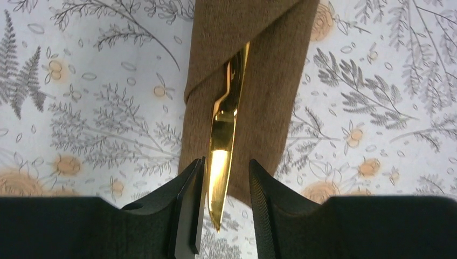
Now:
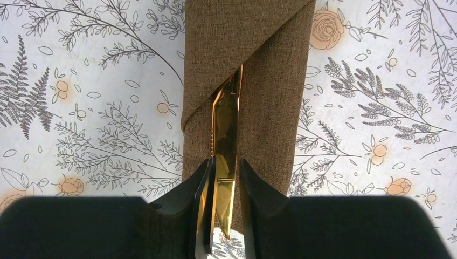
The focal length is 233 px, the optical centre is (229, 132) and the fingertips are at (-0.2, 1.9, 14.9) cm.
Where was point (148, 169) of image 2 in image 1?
[144, 149]
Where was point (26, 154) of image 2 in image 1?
[18, 133]
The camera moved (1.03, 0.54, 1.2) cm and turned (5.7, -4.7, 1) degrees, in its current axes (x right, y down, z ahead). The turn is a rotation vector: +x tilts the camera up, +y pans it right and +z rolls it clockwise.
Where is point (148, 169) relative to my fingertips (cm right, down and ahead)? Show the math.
In image 1: (144, 149)
Lens distortion: small
Without the rotation = (144, 149) rotated by (-5.7, 4.7, -1) degrees = (165, 173)
Disparity in x = 165 - 148 = 17 px
Pixels from centre = 165 - 229 = -64 px
Depth = (focal length · move right - pixels from centre · move ahead) / disparity = (233 · 1.03 - (-64) · 1.2) / 17 = (239.99 - (-76.8)) / 17 = 316.79 / 17 = 18.6 cm
Right of the camera = (x - centre x) · depth / focal length = (148 - 229) · 18.6 / 233 = -6.5 cm
Down from the camera = (y - centre y) · depth / focal length = (169 - 132) · 18.6 / 233 = 3.0 cm
From the fingertips = (right, down, depth) - fingertips = (-6.5, 3.0, 18.6) - (-0.2, 1.9, 14.9) = (-6.3, 1.1, 3.7) cm
Is that point where the fingertips would close? no
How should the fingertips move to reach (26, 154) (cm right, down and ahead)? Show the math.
In image 1: (18, 133)
Lens distortion: small
Without the rotation = (18, 133) rotated by (-5.7, 4.7, -1) degrees = (50, 159)
Disparity in x = 50 - 26 = 24 px
Pixels from centre = 50 - 229 = -179 px
Depth = (focal length · move right - pixels from centre · move ahead) / disparity = (233 · 1.03 - (-179) · 1.2) / 24 = (239.99 - (-214.8)) / 24 = 454.79 / 24 = 18.9 cm
Right of the camera ≈ -16.8 cm
Down from the camera ≈ 1.8 cm
From the fingertips = (right, down, depth) - fingertips = (-16.8, 1.8, 18.9) - (-0.2, 1.9, 14.9) = (-16.6, -0.1, 4.0) cm
Is that point where the fingertips would close? no
